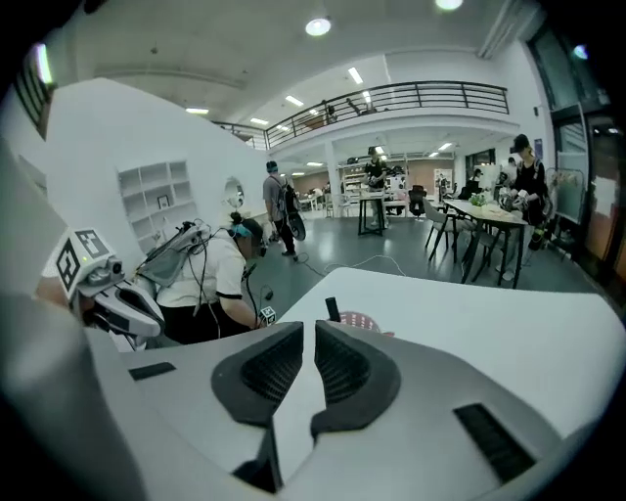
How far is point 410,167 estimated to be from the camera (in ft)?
14.85

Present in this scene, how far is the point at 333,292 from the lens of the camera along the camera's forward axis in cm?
42.5

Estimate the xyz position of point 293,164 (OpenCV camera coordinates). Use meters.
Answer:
(-0.579, -2.929, 4.856)

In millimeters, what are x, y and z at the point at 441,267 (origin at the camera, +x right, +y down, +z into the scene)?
(1643, 253, 1493)

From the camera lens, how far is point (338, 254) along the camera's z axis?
231.1 cm

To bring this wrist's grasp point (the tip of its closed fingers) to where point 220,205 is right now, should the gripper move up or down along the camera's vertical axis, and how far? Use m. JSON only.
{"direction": "up", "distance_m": 0.782}

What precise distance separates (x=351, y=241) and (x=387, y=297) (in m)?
2.48

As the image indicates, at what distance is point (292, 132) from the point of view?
4.06 metres

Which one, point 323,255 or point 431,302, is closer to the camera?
point 431,302

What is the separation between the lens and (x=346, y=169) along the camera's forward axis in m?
4.23

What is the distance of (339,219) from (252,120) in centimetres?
478.0

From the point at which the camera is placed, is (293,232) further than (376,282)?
Yes

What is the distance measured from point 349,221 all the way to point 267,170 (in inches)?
103.61

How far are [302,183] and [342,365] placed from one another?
18.331 ft

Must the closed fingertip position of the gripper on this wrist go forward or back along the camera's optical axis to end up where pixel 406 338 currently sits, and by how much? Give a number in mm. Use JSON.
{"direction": "forward", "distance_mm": 137}

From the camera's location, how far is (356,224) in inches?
145.86

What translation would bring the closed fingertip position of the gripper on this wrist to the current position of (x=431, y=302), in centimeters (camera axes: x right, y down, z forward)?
(31.7, 8.9, 19.7)

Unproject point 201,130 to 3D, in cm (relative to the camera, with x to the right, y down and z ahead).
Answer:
(-184.5, -197.5, 177.0)

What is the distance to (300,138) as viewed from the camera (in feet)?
12.82

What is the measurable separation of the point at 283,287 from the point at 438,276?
1.86m

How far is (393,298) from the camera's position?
35.2 cm

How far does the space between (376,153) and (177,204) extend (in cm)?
374.1

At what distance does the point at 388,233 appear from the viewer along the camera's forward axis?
110.62 inches

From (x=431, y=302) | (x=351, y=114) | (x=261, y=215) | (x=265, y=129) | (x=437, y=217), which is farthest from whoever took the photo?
(x=265, y=129)

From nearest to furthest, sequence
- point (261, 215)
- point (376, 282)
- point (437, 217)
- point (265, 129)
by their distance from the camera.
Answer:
1. point (376, 282)
2. point (437, 217)
3. point (261, 215)
4. point (265, 129)

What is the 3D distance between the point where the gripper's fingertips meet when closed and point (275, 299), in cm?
160.6

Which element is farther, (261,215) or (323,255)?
(261,215)
